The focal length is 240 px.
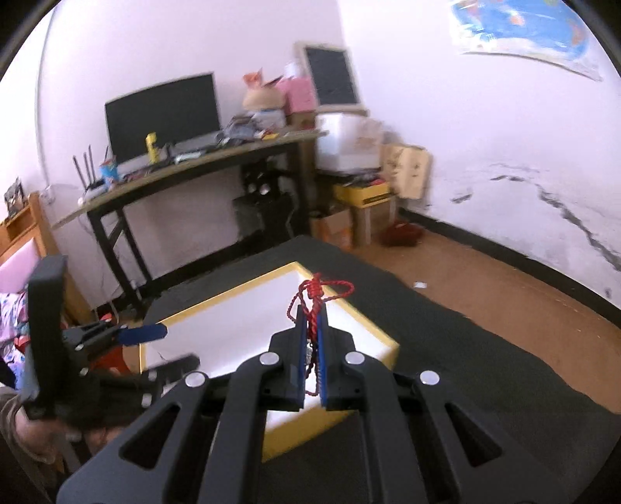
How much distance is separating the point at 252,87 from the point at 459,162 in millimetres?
1267

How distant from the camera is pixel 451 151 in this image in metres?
1.19

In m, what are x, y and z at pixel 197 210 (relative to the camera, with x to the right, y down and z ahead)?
(-0.694, -0.271, 1.316)

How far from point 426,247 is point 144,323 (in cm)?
150.2

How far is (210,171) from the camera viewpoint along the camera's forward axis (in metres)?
0.80

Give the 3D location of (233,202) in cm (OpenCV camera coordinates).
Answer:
(-46.1, -30.8, 133.2)

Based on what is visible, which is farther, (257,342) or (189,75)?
(189,75)

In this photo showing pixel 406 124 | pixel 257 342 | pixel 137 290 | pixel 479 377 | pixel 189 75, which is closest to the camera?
pixel 479 377

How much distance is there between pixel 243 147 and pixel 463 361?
89.9 cm

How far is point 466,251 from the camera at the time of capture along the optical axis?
1.31m

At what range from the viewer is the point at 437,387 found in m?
0.06

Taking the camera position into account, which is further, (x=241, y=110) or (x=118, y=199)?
(x=241, y=110)

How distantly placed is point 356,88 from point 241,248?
1.49m

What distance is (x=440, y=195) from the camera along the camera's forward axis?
1391mm

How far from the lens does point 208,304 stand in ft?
1.18

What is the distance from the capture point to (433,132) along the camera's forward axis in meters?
1.23

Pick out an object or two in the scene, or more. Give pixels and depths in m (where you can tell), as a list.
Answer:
- red cord necklace [310, 292]
- cluttered desk [186, 170]: 0.736 m

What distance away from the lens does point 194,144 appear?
109.3 centimetres
